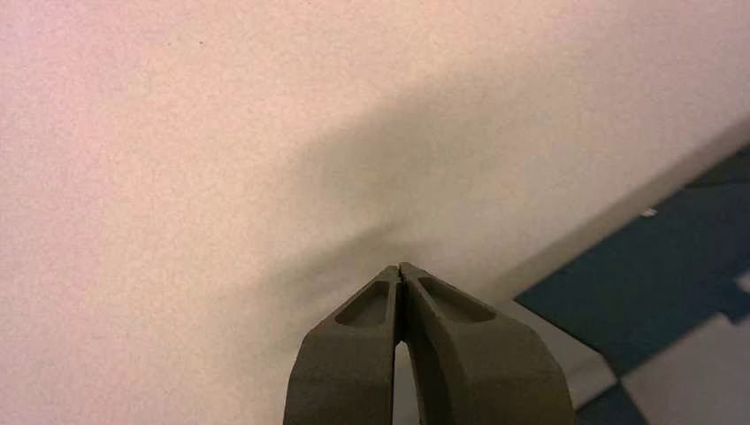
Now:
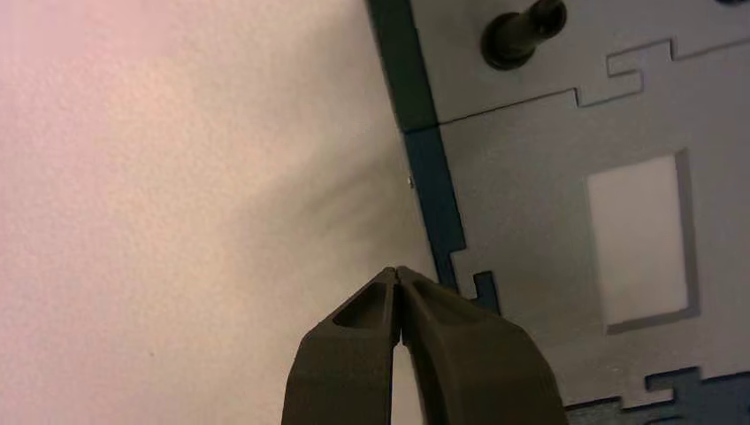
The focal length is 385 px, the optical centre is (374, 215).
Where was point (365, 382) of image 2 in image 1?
on the gripper
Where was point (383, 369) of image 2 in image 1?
on the gripper
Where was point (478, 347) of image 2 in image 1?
on the gripper
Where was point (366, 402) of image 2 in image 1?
on the gripper
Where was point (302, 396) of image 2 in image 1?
on the gripper
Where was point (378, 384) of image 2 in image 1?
on the gripper
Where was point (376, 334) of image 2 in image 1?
on the gripper
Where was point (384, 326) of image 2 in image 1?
on the gripper
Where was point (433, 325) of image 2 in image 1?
on the gripper
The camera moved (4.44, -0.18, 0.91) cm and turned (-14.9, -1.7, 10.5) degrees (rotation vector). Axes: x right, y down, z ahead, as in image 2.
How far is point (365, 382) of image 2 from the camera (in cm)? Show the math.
Match in image 1: it moves with the camera, so can't triangulate
Depth: about 7.0 cm
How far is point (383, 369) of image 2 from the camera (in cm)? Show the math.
Match in image 1: it moves with the camera, so can't triangulate
Depth: about 7.2 cm
